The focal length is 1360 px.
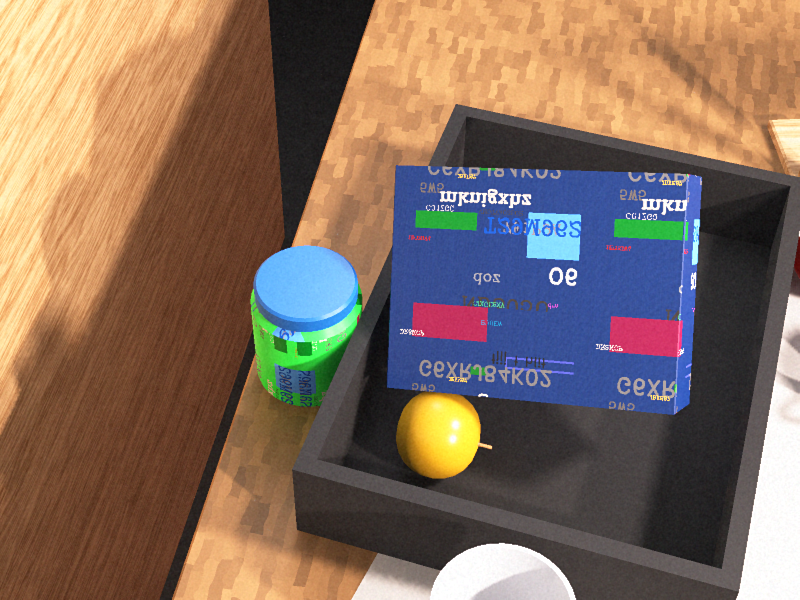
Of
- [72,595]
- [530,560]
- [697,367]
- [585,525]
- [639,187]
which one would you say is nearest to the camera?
[530,560]

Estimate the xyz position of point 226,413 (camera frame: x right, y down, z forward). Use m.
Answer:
(-0.262, 0.171, 2.048)

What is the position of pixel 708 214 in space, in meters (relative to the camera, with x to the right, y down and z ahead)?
(0.262, -0.073, 1.154)

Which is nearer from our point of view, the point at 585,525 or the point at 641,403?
the point at 641,403

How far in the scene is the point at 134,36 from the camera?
4.605 feet

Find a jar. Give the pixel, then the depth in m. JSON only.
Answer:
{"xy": [303, 321], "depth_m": 0.968}

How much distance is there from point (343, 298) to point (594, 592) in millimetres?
270

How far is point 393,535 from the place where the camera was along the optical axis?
933 mm

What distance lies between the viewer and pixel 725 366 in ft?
3.51

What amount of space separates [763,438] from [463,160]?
391 millimetres

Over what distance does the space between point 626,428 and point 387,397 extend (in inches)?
7.21

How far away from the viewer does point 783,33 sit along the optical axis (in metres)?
1.37

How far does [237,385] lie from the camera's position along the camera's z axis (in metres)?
2.08

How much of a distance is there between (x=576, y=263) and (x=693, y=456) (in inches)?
7.64

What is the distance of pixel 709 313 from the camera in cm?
110.8

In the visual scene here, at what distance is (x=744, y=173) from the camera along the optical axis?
111.5cm

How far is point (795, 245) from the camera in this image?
1060mm

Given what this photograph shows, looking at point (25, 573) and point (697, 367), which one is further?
point (25, 573)
